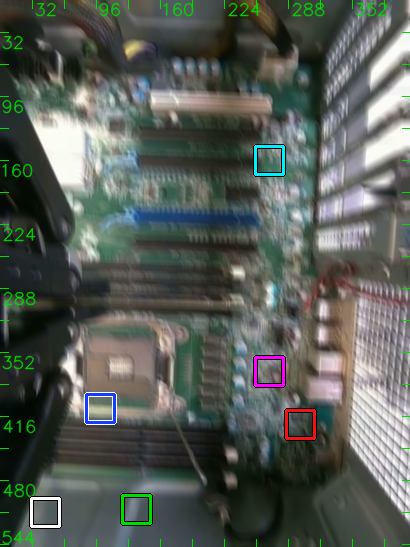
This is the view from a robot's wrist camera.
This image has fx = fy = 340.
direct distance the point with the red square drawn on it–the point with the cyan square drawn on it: 20.6cm
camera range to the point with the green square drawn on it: 23.9cm
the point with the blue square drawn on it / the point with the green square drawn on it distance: 7.5cm
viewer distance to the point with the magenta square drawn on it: 26.0cm
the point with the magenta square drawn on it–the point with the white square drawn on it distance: 18.7cm
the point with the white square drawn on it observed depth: 23.1cm
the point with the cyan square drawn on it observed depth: 25.2cm
